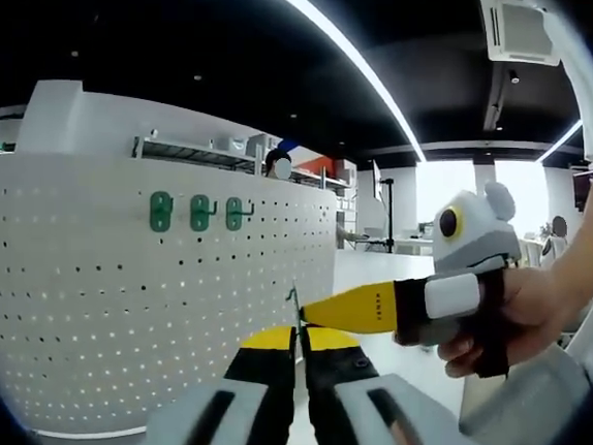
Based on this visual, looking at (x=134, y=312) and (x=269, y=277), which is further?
(x=269, y=277)

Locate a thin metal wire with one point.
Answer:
[298,317]

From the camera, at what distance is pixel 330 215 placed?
47.5 centimetres

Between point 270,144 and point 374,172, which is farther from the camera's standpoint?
point 270,144

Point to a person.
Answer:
(278, 162)

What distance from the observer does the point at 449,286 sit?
0.282 ft

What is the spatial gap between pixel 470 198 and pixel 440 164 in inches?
237.43

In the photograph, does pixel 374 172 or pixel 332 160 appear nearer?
pixel 374 172

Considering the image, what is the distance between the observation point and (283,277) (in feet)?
1.20

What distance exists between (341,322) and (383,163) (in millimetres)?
5941

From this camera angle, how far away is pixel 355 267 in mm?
1341

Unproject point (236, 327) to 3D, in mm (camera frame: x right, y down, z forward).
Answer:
(-90, 156, 289)

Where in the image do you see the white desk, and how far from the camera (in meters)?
(386,271), 1.240 meters

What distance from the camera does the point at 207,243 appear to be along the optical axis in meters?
0.26

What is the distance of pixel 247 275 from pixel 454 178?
600.5 centimetres

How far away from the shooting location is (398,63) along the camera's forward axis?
6.536 ft

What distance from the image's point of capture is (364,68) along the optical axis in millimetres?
1801

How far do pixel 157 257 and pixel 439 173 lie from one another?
608.4 cm

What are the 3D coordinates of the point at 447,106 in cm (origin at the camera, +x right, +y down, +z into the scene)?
(258.4, -197.8, 267.5)

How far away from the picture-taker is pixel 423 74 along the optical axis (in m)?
2.09
